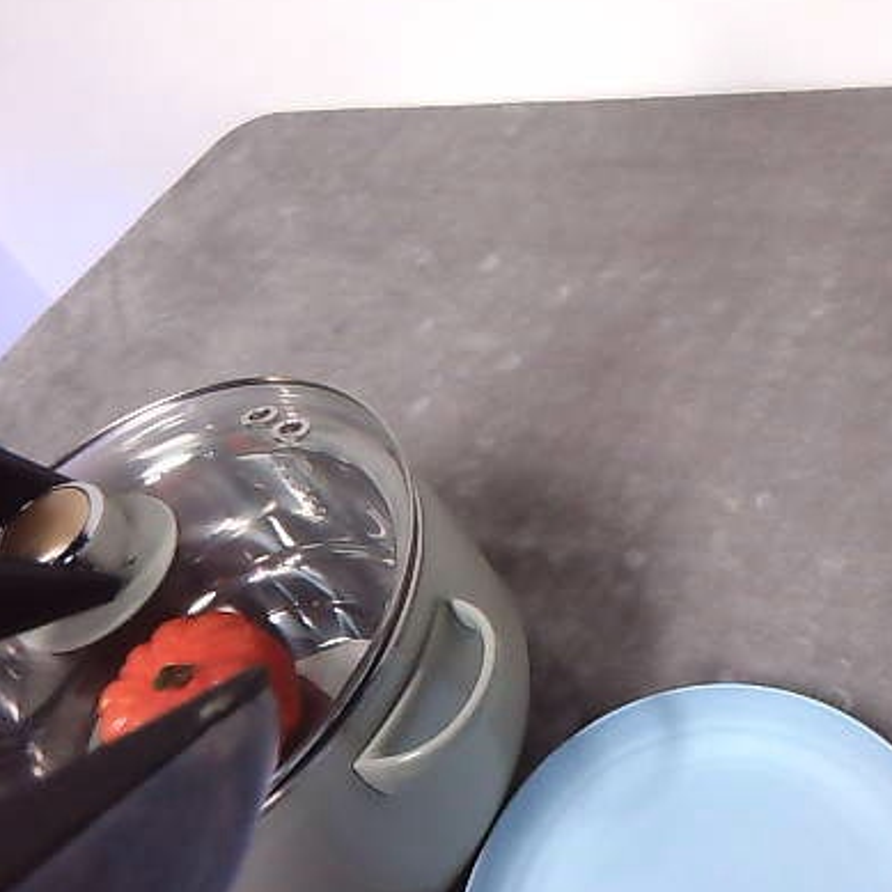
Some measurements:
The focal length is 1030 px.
[request] For the fingers to point straight at the plate seen at (769, 863), how much horizontal and vertical travel is needed in centimeters?
[reply] 6.7 centimeters right; 21.4 centimeters down
[request] If we only count the gripper's forward direction, how far is the pumpkin seen at (191, 668) from the fingertips in centimeters?
[reply] about 26.5 centimeters
[request] to point at the steamer seen at (425, 728) how must the gripper move in left right and up down
I need it in centimeters.
[reply] 6.5 centimeters left; 14.4 centimeters down
[request] What's the along-axis gap between the gripper tips and the plate seen at (769, 863) in centimeters?
[reply] about 21.5 centimeters
[request] Ignoring left-right and up-down, how far ahead of the fingers along the tool axis is the steamer seen at (425, 728) in centimeters?
[reply] about 20.7 centimeters
[request] Relative to my fingertips, how far to the side is the pumpkin seen at (191, 668) in centimeters?
[reply] 17.3 centimeters left
[request] Which way to the lid seen at (299, 498) from the tool tip, left or right?
[reply] left
